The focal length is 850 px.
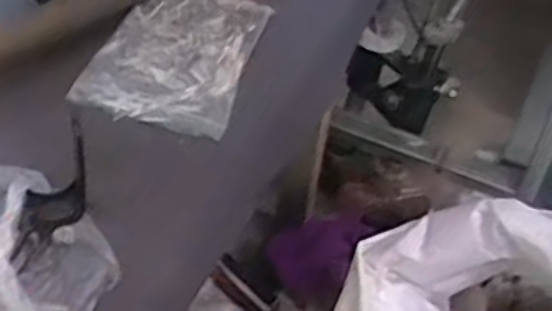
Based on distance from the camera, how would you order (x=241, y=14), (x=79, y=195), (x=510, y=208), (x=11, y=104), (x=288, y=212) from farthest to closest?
(x=288, y=212) → (x=510, y=208) → (x=241, y=14) → (x=11, y=104) → (x=79, y=195)

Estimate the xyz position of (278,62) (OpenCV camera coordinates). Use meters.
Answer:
(0.003, -0.121, 1.099)

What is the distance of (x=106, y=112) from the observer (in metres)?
0.587

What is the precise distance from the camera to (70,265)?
0.488m

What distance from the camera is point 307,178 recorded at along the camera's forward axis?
105.5 cm

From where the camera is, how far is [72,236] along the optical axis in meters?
0.502

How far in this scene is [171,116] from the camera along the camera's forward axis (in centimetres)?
58.5

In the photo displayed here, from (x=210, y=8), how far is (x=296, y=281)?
55.6 centimetres

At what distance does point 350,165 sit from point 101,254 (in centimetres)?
78.8

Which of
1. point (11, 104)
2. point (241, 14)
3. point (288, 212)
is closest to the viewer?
point (11, 104)

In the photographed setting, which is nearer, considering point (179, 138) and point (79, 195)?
point (79, 195)

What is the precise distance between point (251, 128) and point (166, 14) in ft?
1.922

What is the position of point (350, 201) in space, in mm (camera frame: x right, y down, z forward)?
(110, 67, 1267)

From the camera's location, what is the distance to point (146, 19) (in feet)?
2.125

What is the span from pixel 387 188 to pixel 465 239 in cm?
41.4

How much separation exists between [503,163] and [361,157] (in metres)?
0.219

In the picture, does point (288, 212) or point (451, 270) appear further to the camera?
point (288, 212)

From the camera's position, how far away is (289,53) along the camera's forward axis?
3.552 feet

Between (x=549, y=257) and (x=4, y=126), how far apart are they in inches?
19.10

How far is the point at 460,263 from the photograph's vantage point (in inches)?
33.13

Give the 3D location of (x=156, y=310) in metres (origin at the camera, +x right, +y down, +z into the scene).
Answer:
(-0.070, 0.090, 0.495)

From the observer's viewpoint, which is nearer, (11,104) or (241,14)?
(11,104)

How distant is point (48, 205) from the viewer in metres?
0.485
